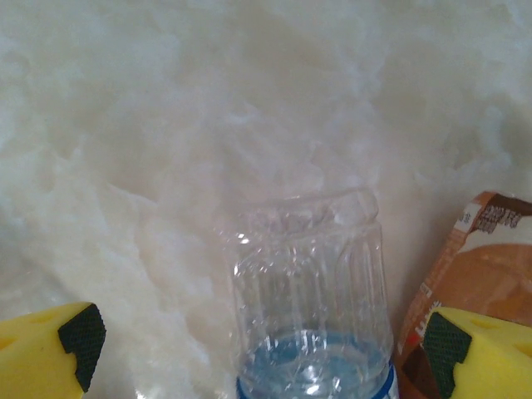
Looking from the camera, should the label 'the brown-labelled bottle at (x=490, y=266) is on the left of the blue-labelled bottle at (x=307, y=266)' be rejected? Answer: yes
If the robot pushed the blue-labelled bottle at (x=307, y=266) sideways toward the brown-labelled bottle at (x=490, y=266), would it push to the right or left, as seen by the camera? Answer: right
